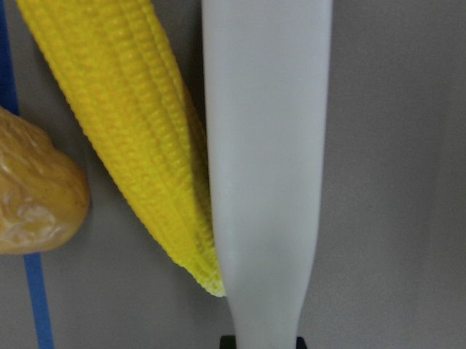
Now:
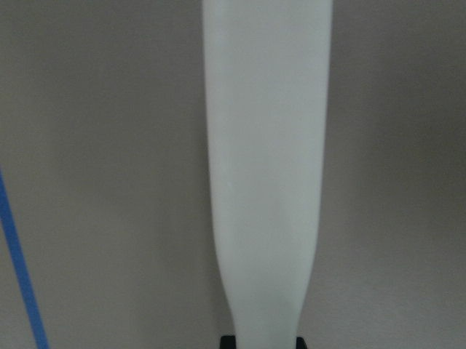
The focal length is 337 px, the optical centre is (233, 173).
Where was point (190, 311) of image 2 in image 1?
[223, 321]
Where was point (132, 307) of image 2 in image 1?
[154, 309]
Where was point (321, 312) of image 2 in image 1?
[370, 339]
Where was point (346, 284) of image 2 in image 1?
[405, 314]
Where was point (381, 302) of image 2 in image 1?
[435, 336]
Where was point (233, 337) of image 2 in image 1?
on the gripper
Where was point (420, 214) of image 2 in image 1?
out of view
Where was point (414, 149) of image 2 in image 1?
out of view
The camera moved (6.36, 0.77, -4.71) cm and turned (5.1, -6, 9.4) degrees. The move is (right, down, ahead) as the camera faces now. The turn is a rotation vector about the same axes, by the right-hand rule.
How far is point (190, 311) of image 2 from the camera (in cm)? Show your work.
Match in image 1: (223, 321)
Lens distortion: small
Corrected for the turn = (223, 321) rotated by (-5.1, 6, -9.4) degrees = (287, 356)
Shift in x = 287 - 190 = 97 px
Pixels from centre = 287 - 233 = 54 px
Depth = (focal length × move right - pixels from centre × move ahead) / shift = (337 × 6.36 - 54 × (-4.71)) / 97 = (2143.32 - (-254.34)) / 97 = 2397.66 / 97 = 24.7 cm
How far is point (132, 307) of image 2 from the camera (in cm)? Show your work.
Match in image 1: (154, 309)
Lens distortion: small
Corrected for the turn = (154, 309) rotated by (-5.1, 6, -9.4) degrees = (214, 351)
Shift in x = 214 - 132 = 82 px
Pixels from centre = 214 - 233 = -19 px
Depth = (focal length × move right - pixels from centre × move ahead) / shift = (337 × 6.36 - (-19) × (-4.71)) / 82 = (2143.32 - 89.49) / 82 = 2053.83 / 82 = 25.0 cm
